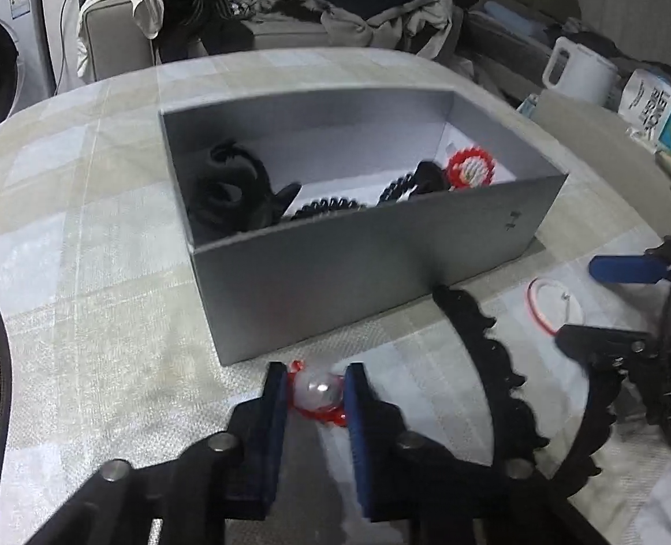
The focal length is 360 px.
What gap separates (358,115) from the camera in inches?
7.47

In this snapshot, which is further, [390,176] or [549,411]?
[390,176]

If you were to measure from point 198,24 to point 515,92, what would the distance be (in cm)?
160.2

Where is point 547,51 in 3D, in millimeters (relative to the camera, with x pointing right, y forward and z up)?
(1122, 1345, 1162)

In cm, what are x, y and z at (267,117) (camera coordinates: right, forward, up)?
(-3.3, 16.4, 7.8)

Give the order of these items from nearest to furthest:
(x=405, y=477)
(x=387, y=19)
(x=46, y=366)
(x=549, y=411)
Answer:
(x=405, y=477)
(x=46, y=366)
(x=549, y=411)
(x=387, y=19)

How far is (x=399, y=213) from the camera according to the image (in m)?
0.111

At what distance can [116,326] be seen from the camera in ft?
0.440

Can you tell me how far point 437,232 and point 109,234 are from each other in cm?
16.9

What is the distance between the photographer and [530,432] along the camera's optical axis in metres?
0.121

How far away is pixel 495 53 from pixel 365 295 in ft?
6.863

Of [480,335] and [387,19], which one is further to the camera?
[387,19]

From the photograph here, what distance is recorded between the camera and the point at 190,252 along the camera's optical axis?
8.4 centimetres

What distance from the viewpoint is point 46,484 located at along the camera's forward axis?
0.269 ft

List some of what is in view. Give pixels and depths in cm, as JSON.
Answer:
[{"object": "grey box", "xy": [373, 268], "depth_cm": 12.8}, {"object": "white kettle", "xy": [578, 71], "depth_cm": 65.3}, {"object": "red ornament", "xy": [470, 168], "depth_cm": 15.2}]

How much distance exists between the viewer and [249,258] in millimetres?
94

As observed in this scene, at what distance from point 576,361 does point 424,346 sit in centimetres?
9.2

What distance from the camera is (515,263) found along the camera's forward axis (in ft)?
0.643
